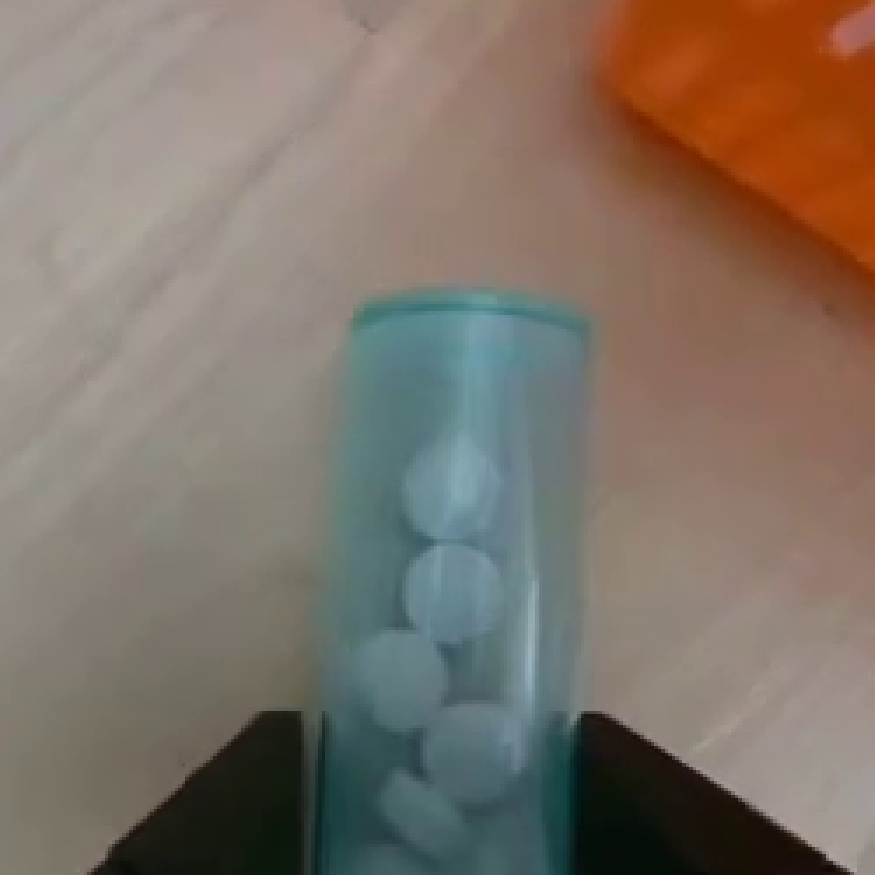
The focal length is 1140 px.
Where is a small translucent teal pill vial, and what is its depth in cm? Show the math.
Position in the image: (456, 558)
Edges: (325, 678), (577, 679)
Apparent size = √((577 - 325)² + (679 - 678)²) = 252 px
True size ≈ 2.3 cm
Depth = focal length · true size / apparent size = 1140 · 2.3 / 252 = 10.4 cm
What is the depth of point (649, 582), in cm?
12.7
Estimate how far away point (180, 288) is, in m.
0.127
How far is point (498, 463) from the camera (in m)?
0.102
